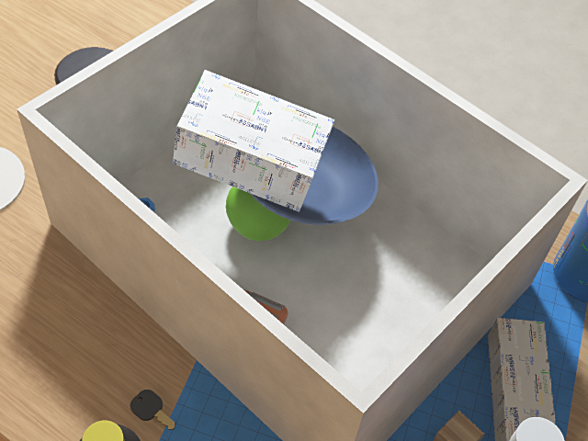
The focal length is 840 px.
Where along the depth axis is the key at (150, 408), counting from the camera (inches)?
29.8 inches
Compute the depth of the box at (251, 140) in camera coordinates. [inches]
28.4 inches
Find the distance between the spot at (360, 256) and the box at (251, 140). [inches]
8.2 inches
The spot at (581, 170) is how far from the camera (inches)?
78.8 inches
Between the spot at (304, 367) and the spot at (285, 187), what's closest to the camera?
the spot at (304, 367)
Depth reading at the spot at (45, 18) (inches)?
41.5 inches
The spot at (472, 346) is how far from the key at (150, 408) (inches)?
12.2 inches
What's the z-distance of the spot at (442, 365) from the camera (inches)?
28.9 inches
